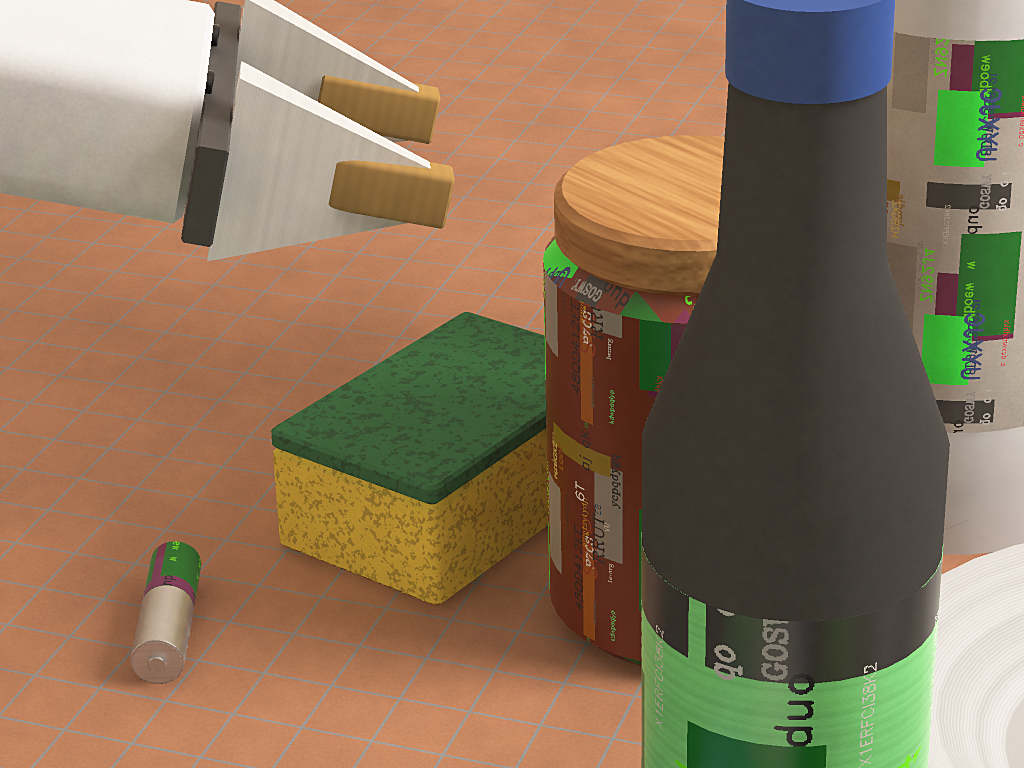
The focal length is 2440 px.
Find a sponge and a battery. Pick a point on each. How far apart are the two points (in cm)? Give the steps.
Sponge: pixel (422, 461), depth ≈ 67.3 cm
Battery: pixel (166, 613), depth ≈ 65.5 cm
Gap in the image plane ≈ 7.9 cm
Depth gap = 67.3 - 65.5 = 1.8 cm
Total distance = √(gap in the image plane² + depth gap²) = √(7.9² + 1.8²) = 8.1 cm
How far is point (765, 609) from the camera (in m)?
0.463
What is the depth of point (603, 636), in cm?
64.7
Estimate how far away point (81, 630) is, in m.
0.674
